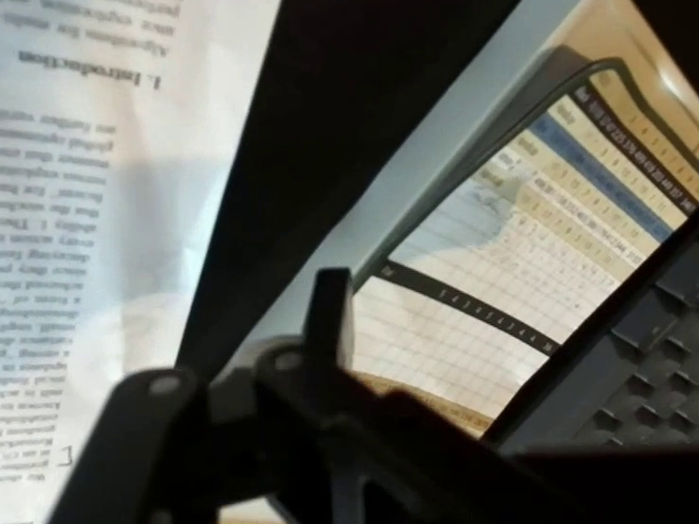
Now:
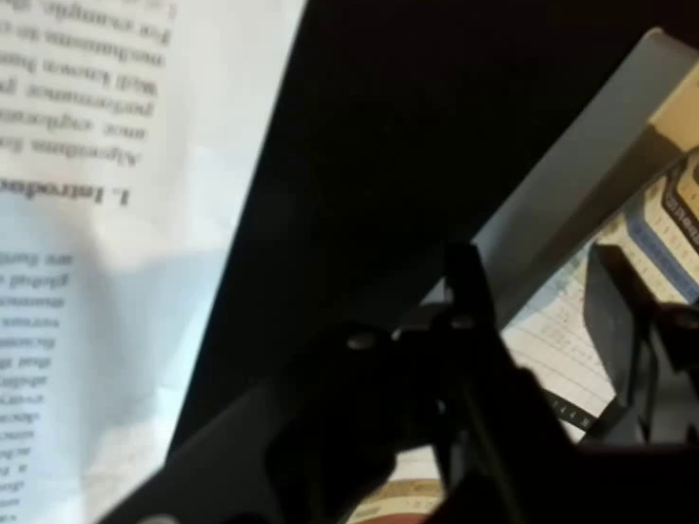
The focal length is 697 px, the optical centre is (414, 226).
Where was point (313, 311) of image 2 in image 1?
[314, 199]
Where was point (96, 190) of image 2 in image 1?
[135, 75]
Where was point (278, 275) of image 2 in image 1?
[283, 163]
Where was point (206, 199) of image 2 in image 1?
[222, 90]
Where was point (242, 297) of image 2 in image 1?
[253, 178]
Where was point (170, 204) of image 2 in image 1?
[193, 92]
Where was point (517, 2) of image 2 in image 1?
out of view
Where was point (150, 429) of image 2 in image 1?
[177, 283]
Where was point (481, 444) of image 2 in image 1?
on the gripper
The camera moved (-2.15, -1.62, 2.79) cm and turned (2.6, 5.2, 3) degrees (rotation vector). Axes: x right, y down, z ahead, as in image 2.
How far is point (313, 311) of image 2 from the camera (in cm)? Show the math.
Same point in image 1: (314, 199)
Lens distortion: small
Without the rotation = (314, 199) rotated by (-2.6, -5.2, -3) degrees = (248, 237)
Disparity in y = 237 - 311 = -74 px
Pixels from centre = 237 - 226 = 11 px
Depth = (focal length · move down - pixels from centre · move ahead) / disparity = (697 · (-1.62) - 11 · 2.79) / (-74) = (-1129.14 - 30.69) / (-74) = -1159.83 / (-74) = 15.7 cm
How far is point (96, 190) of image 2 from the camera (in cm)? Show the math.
Same point in image 1: (135, 75)
Lens distortion: small
Without the rotation = (135, 75) rotated by (-2.6, -5.2, -3) degrees = (54, 119)
Disparity in y = 119 - 190 = -71 px
Pixels from centre = 119 - 226 = -107 px
Depth = (focal length · move down - pixels from centre · move ahead) / disparity = (697 · (-1.62) - (-107) · 2.79) / (-71) = (-1129.14 - (-298.53)) / (-71) = -830.61 / (-71) = 11.7 cm
